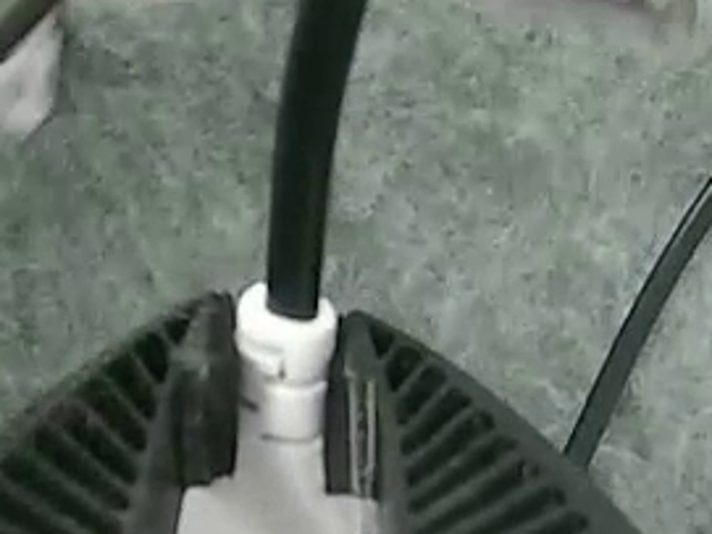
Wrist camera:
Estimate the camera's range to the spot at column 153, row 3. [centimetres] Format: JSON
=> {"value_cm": 22.7}
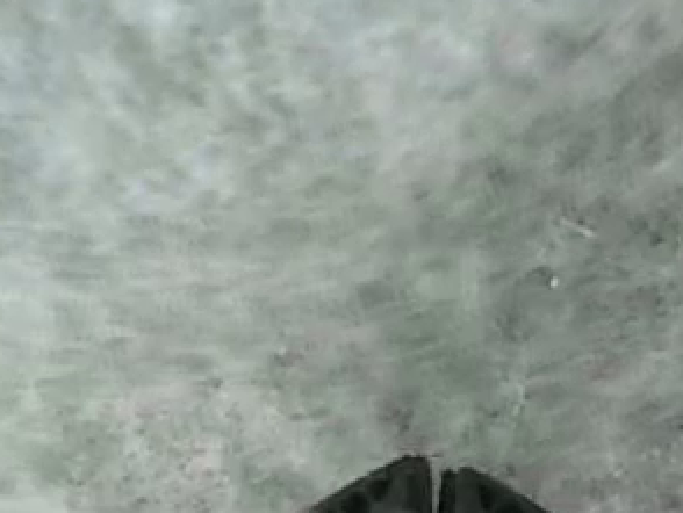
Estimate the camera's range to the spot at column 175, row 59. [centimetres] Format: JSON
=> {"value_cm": 12.0}
